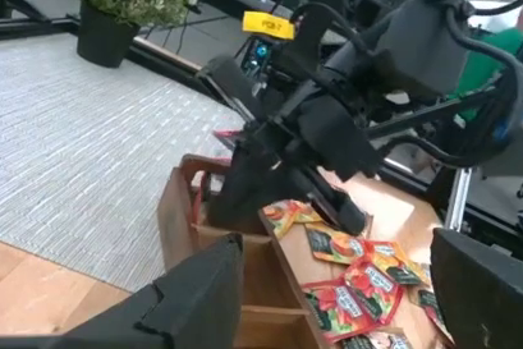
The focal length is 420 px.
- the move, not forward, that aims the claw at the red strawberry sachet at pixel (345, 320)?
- 3.2 cm right, 19.1 cm down
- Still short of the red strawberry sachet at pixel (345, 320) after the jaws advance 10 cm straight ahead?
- Yes
